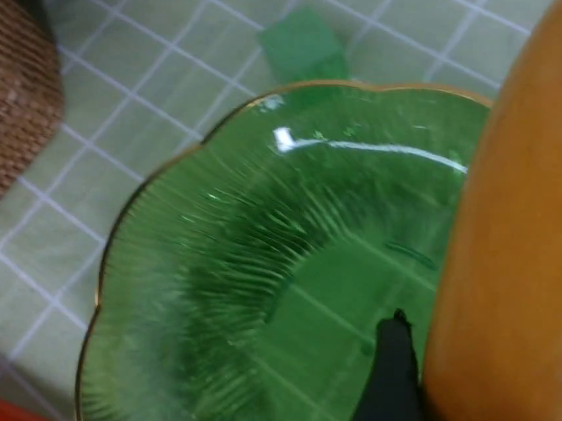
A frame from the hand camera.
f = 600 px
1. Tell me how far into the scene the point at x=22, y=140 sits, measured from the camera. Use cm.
That's 34.5 centimeters.
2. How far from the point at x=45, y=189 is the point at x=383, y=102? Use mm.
Approximately 200 millimeters.
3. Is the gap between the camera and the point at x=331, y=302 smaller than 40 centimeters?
yes
